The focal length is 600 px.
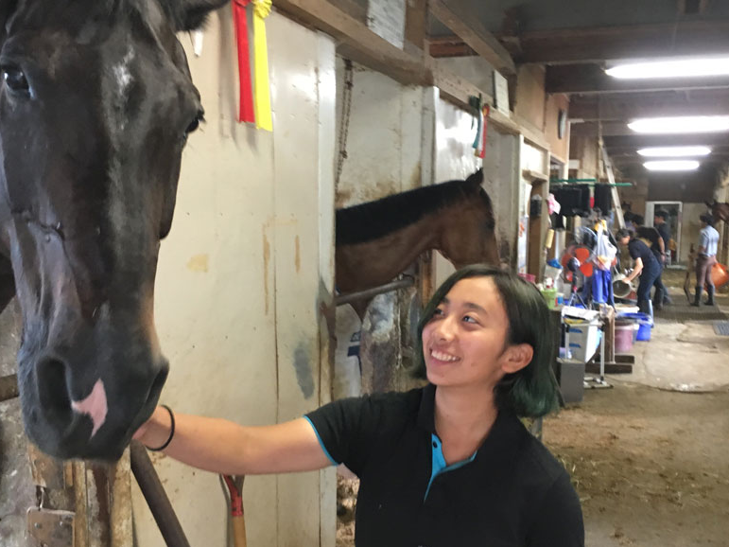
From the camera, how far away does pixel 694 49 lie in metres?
4.54

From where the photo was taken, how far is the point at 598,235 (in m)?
6.55

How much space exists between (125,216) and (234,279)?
1010 mm

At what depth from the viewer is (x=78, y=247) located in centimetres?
69

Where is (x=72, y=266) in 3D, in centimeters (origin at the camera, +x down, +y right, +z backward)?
(-1, -33, -69)

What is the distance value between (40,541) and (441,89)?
2.90 metres

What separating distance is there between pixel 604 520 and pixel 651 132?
902 centimetres

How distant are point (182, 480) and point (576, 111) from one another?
7644mm

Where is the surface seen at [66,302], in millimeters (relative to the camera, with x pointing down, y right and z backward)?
(33, -336, -682)

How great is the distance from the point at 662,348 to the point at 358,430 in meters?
7.04

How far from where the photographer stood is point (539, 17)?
188 inches

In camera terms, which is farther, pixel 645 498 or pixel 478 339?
pixel 645 498

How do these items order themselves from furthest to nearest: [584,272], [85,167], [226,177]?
[584,272] > [226,177] > [85,167]

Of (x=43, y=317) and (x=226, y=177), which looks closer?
(x=43, y=317)

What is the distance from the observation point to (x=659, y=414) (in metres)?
4.85

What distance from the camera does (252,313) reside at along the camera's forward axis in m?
1.82

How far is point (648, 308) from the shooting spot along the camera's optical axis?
8403mm

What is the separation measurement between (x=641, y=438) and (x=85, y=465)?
4117 millimetres

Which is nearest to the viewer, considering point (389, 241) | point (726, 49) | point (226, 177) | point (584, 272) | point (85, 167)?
point (85, 167)

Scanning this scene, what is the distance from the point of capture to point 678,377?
5.98m

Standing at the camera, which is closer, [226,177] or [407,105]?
[226,177]

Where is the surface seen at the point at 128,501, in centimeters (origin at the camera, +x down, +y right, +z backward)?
(51, -52, -134)

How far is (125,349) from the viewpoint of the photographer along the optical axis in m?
0.67
